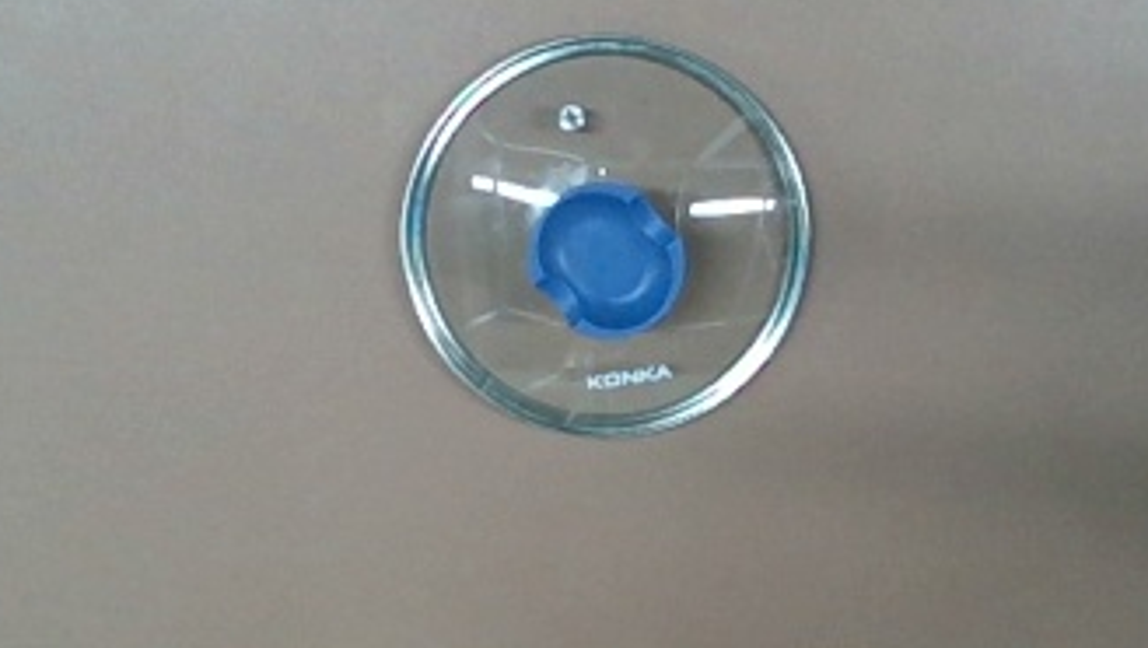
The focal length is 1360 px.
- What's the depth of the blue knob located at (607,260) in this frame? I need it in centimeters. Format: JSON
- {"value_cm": 51.6}
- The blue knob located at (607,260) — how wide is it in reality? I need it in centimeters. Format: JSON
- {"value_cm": 6.2}
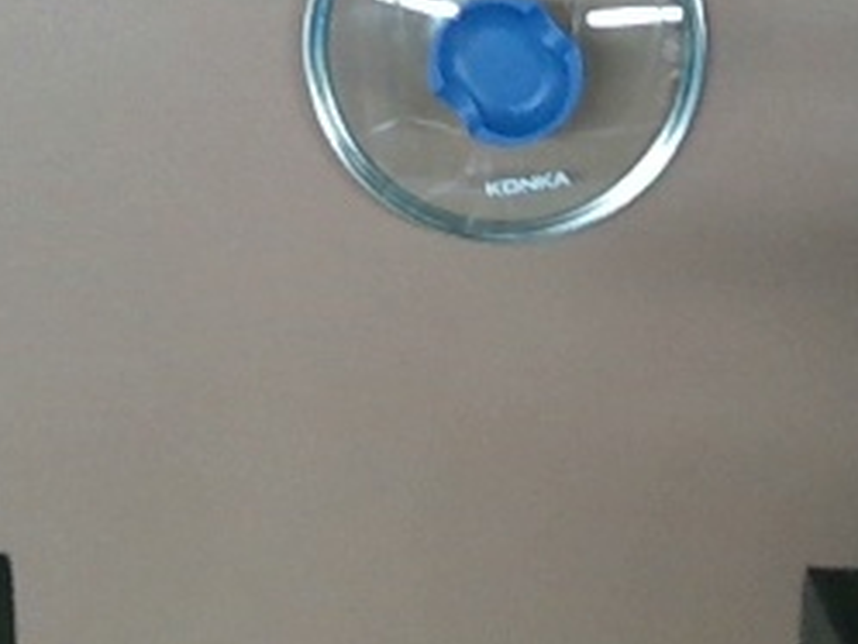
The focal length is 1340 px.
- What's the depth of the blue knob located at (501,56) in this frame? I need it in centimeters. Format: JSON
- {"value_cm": 51.6}
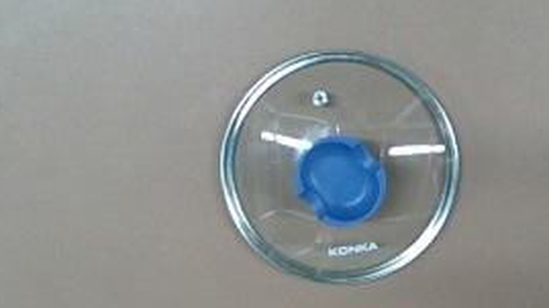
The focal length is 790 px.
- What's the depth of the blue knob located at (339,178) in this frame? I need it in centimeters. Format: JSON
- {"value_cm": 51.4}
